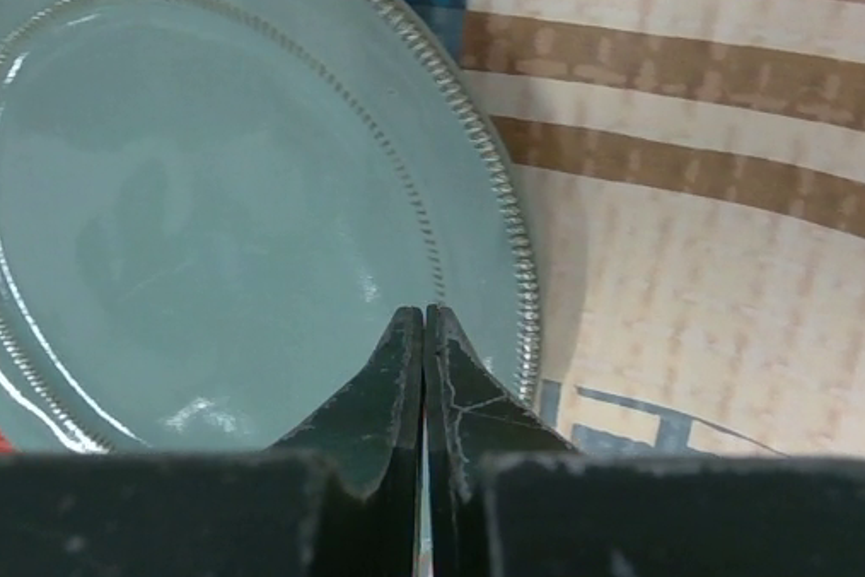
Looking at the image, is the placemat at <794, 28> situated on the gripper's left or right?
right
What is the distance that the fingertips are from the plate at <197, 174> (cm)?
10
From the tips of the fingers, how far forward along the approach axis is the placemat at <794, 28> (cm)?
5
